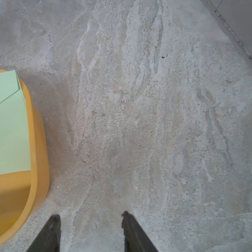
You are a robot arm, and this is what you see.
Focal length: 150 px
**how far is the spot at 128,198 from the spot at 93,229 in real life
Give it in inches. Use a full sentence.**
Taking depth into account, the spot at 93,229 and the spot at 128,198 are 2.1 inches apart.

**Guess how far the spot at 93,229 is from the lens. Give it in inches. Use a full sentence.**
Seen from the camera, the spot at 93,229 lies at a depth of 6.5 inches.

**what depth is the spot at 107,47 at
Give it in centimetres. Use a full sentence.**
Looking through the camera, the spot at 107,47 is about 24.2 centimetres away.

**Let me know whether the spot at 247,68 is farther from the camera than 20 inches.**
No

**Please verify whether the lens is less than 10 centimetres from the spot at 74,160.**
No

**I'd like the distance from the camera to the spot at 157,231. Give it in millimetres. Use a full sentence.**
The spot at 157,231 is at a depth of 176 millimetres.

